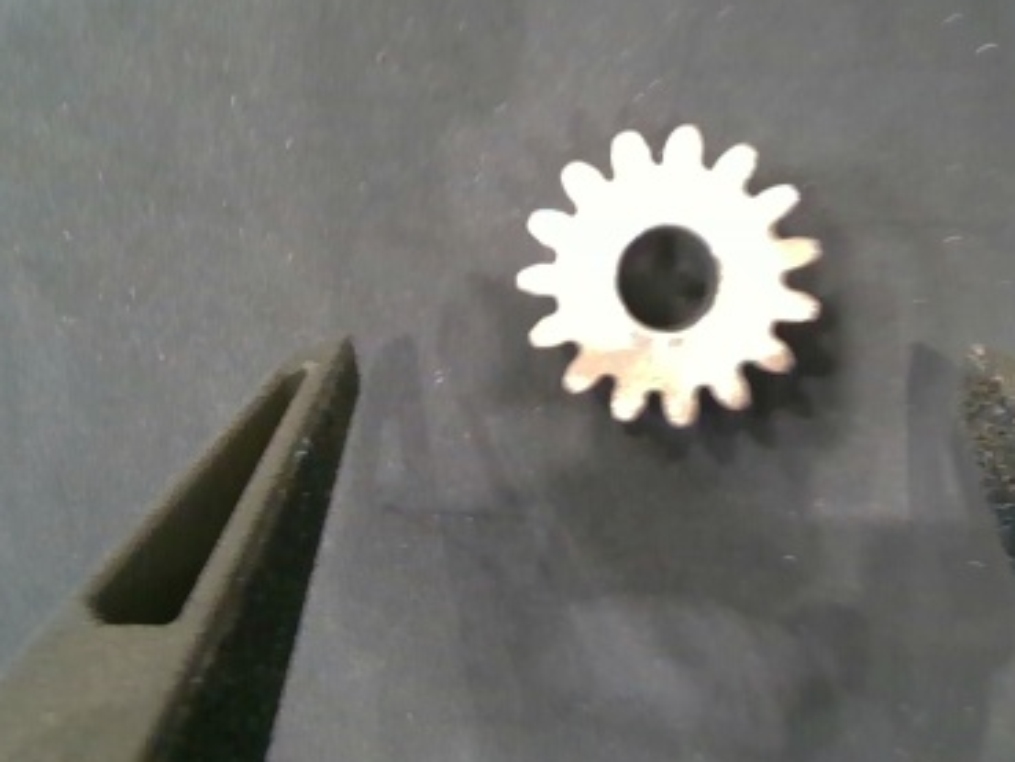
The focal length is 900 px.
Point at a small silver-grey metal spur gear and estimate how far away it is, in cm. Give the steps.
Position in the image: (672, 202)
Edge pixels: (668, 141), (668, 416)
Size in the image = 416 − 141 = 275 px
Real size ≈ 4.0 cm
Distance = focal length × real size ÷ size in the image = 900 × 4.0 ÷ 275 = 13.1 cm
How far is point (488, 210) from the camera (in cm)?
14.9
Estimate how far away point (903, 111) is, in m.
0.15
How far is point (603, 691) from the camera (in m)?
0.16
